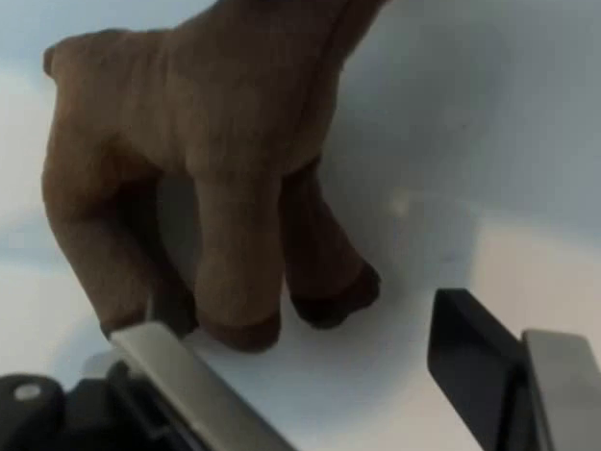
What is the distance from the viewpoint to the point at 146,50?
0.185m

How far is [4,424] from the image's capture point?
9.5 cm

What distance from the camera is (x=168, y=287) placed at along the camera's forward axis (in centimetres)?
23.1

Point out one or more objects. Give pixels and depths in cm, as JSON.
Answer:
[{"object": "moose", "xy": [236, 90], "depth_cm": 17.2}]

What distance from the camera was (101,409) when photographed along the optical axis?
0.112 m

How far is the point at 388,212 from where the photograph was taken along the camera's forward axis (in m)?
0.284

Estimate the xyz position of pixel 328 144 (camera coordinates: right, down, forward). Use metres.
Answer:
(0.010, -0.031, 0.276)

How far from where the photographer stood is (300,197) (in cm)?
24.0

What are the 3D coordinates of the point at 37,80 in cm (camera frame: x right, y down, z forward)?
(-10.4, -5.8, 26.8)

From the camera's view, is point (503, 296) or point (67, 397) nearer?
point (67, 397)

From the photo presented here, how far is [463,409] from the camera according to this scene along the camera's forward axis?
0.158 metres

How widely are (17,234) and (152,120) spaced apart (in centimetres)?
12.9

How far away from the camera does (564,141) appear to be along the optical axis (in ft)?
0.911

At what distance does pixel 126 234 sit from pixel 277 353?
0.333 feet

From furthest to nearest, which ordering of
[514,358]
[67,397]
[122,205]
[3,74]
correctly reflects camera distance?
[3,74]
[122,205]
[514,358]
[67,397]

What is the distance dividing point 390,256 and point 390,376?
0.052m

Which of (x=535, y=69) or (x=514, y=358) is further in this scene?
(x=535, y=69)

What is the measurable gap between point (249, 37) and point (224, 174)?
3.5 cm
